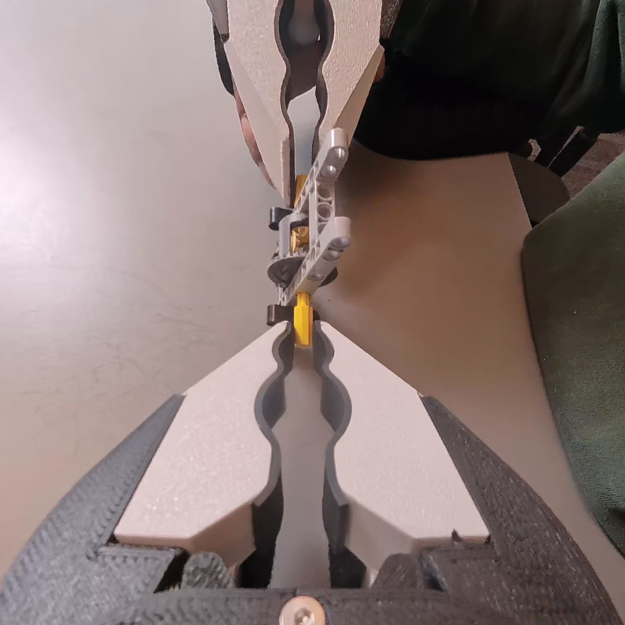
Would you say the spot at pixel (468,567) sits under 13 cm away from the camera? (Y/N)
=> Y
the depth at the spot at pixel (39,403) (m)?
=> Roughly 0.156 m from the viewpoint.
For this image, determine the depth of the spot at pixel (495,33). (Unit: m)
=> I'd estimate 0.291 m.
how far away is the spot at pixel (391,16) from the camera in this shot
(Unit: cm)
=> Estimated at 16.7 cm.
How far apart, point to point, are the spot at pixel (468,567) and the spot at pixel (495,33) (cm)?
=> Just about 34.1 cm.
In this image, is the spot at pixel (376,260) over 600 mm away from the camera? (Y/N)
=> N
